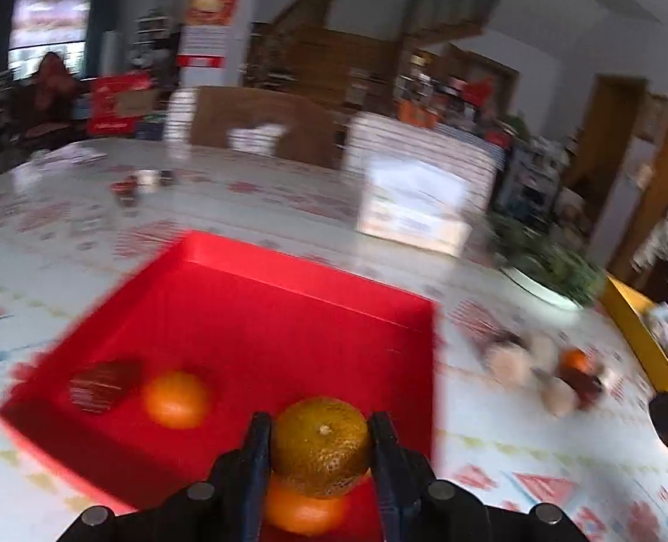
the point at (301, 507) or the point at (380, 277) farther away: The point at (380, 277).
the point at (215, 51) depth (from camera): 2119 millimeters.
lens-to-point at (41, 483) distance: 120 millimeters.
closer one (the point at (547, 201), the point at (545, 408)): The point at (545, 408).
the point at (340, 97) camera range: 3409 millimeters.
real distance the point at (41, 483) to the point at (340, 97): 3809 millimeters.
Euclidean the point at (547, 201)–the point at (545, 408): 4032 millimeters.
